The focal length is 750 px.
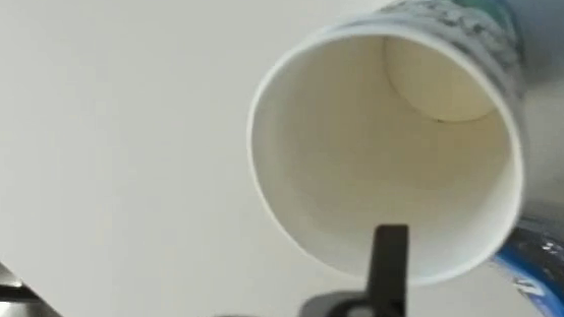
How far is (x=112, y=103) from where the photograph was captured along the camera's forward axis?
41.7 cm

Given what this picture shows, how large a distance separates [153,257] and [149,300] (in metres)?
0.035

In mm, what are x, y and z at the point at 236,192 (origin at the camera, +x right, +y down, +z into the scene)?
(-23, 19, 414)

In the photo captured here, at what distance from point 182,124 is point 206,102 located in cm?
2.1

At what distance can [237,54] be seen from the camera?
37.4 cm

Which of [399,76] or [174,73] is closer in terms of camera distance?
[399,76]

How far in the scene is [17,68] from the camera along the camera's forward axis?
0.430 m

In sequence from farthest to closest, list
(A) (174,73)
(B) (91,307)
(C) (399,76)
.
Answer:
(B) (91,307) → (A) (174,73) → (C) (399,76)

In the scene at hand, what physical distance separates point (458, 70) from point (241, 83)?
112 millimetres

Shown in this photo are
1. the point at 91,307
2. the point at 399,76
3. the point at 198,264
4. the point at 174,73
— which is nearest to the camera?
the point at 399,76

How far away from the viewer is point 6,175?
1.551 feet

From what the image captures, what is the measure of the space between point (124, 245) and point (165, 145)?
82mm

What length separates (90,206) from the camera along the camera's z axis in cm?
46.0

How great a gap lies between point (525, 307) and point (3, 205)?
0.317 meters

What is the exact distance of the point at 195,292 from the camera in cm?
46.1

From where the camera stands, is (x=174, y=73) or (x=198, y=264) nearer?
(x=174, y=73)

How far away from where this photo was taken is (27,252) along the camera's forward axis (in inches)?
19.64

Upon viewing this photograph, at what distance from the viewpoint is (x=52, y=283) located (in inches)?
19.87

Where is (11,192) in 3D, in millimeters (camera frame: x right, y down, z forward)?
(-157, 21, 478)

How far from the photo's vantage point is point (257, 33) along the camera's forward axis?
14.35 inches

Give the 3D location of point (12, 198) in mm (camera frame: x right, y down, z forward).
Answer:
(-158, 25, 481)

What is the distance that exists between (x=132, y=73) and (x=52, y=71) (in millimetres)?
48
